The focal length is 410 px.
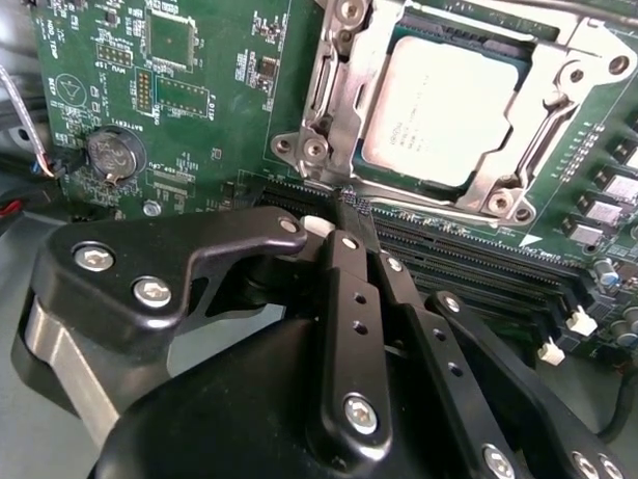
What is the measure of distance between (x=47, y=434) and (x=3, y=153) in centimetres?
14.6

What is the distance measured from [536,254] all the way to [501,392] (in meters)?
0.086

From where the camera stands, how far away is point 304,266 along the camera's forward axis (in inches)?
4.58

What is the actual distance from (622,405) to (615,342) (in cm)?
3.1

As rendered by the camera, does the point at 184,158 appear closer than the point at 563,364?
Yes

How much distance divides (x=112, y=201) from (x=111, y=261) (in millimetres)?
124

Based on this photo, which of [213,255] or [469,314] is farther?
[469,314]

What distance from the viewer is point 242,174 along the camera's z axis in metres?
0.165

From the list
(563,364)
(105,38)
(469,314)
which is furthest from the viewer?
(563,364)

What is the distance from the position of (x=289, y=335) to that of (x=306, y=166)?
84 mm

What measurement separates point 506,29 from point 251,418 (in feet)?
0.407

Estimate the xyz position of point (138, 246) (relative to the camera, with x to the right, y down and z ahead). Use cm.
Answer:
(-3.6, 0.1, 8.1)

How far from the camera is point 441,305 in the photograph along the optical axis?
0.386 feet

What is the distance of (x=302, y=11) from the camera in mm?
127

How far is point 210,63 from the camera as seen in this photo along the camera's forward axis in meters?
0.141

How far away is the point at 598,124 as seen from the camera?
13.3 cm

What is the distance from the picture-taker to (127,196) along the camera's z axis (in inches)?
7.12

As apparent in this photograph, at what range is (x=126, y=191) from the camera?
0.179 m

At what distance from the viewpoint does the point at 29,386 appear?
0.080 m

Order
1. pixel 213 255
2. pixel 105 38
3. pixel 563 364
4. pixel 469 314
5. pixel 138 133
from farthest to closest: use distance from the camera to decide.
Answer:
pixel 563 364 > pixel 138 133 > pixel 105 38 > pixel 469 314 > pixel 213 255

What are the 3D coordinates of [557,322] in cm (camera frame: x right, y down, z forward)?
(9.7, 3.4, 16.8)

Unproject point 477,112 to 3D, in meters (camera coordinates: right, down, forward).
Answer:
(0.050, -0.040, 0.130)
